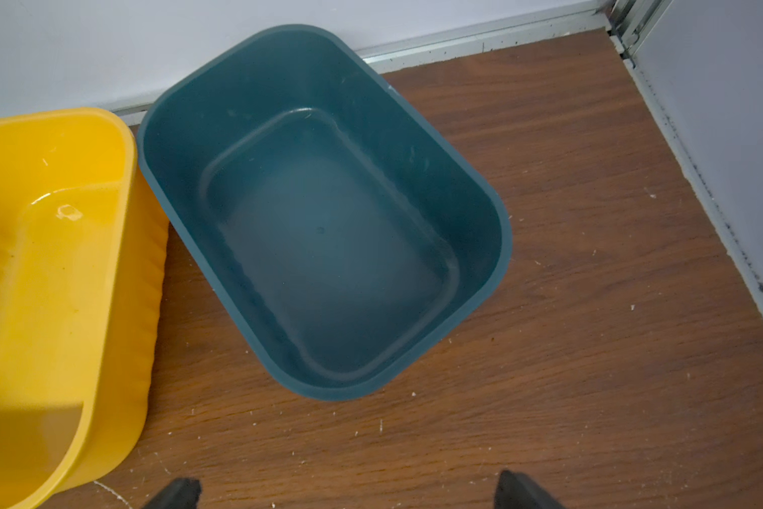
1. What is the forward (approach-axis) distance from the jaw tips to the teal box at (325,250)? No need to be exact.
20 cm
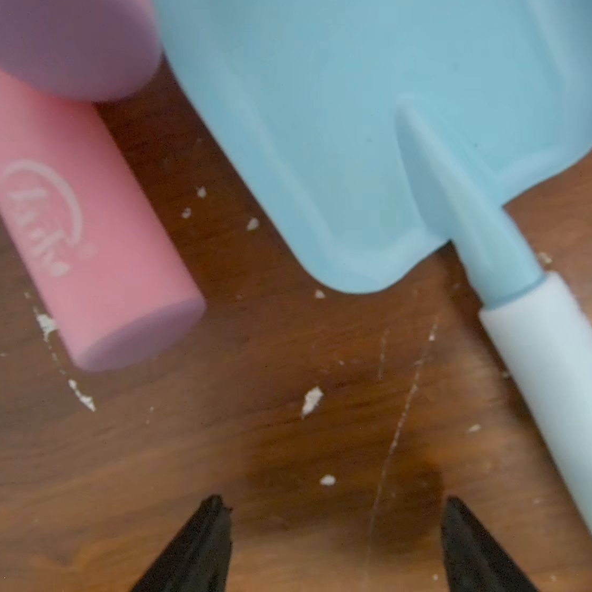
2. What is the forward (approach-axis) distance from the jaw tips to the pale aqua-blue plastic shovel at (398,94)? No need to be exact.
3 cm
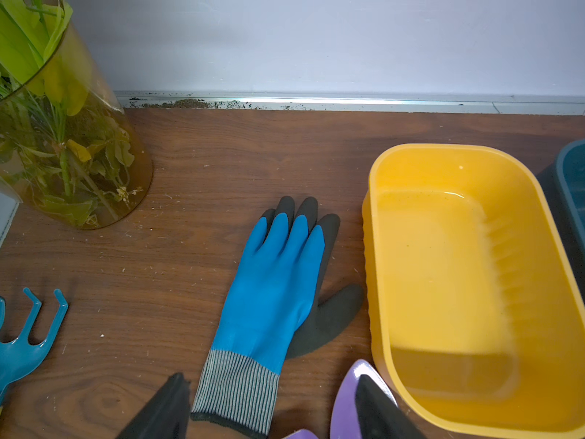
3. What is the forward (approach-axis) distance from the jaw tips to the blue glove at (276,281)? No need to be exact.
16 cm
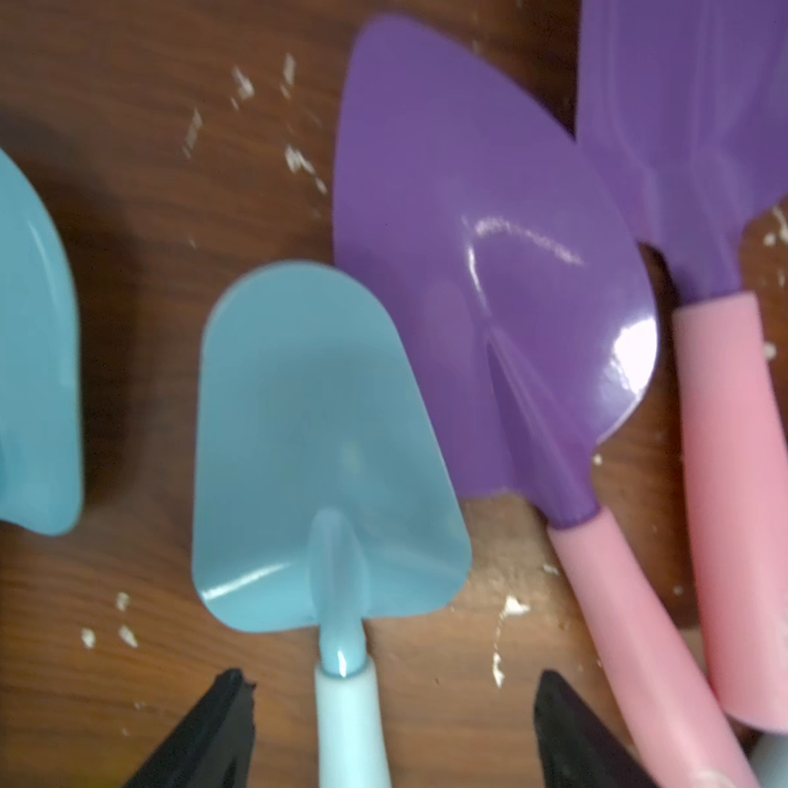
4. What is the forward (approach-axis) distance from the jaw tips to the purple shovel at (486,274)? No need to be exact.
5 cm
